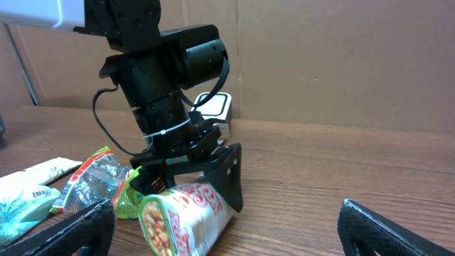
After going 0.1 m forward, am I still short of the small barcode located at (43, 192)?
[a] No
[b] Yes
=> b
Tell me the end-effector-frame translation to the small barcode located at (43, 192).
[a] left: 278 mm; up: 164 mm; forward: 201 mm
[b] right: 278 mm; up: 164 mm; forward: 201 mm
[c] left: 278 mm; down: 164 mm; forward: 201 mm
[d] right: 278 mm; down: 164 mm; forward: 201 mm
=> c
